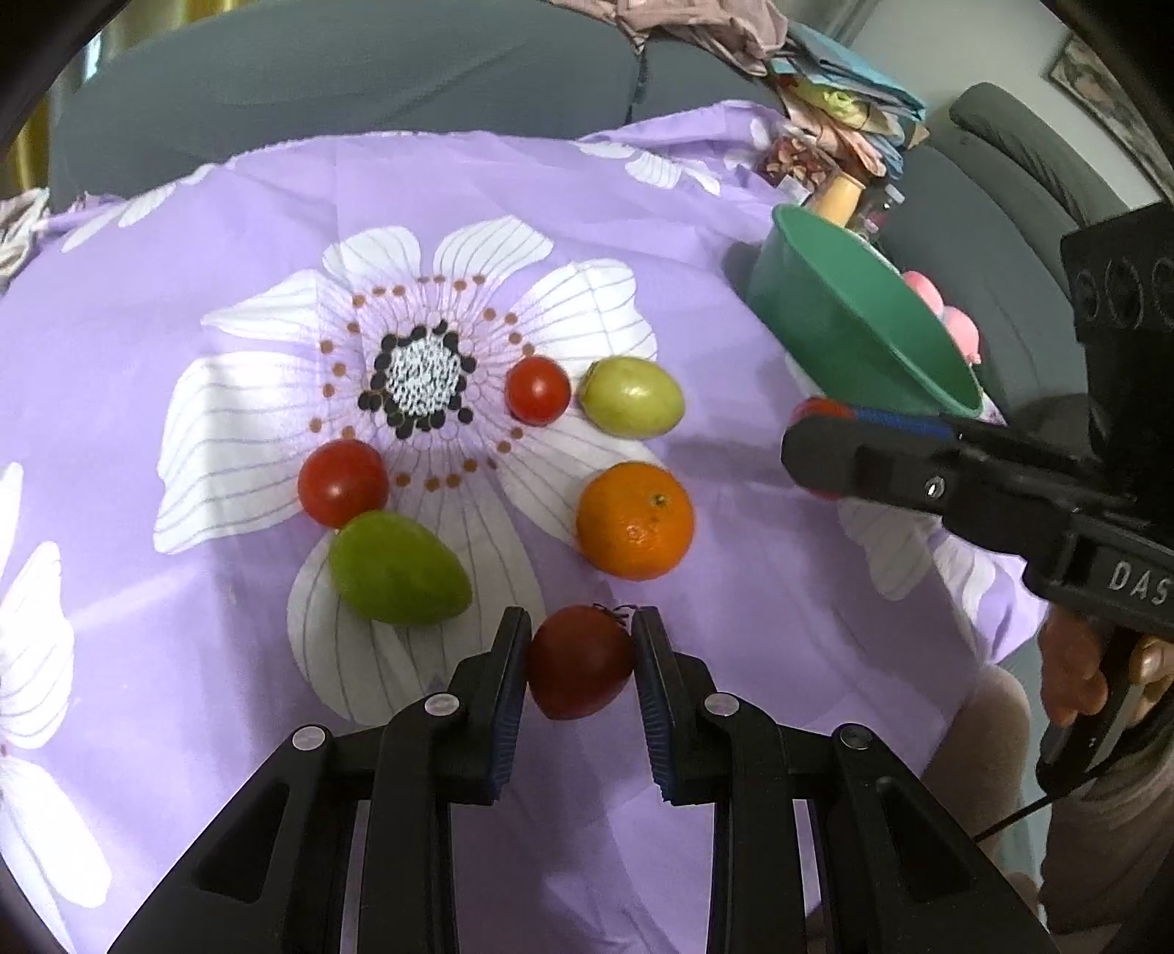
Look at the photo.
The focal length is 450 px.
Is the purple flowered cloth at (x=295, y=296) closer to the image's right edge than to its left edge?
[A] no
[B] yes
A
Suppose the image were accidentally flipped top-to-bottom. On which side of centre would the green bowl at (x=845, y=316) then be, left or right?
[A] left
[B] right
B
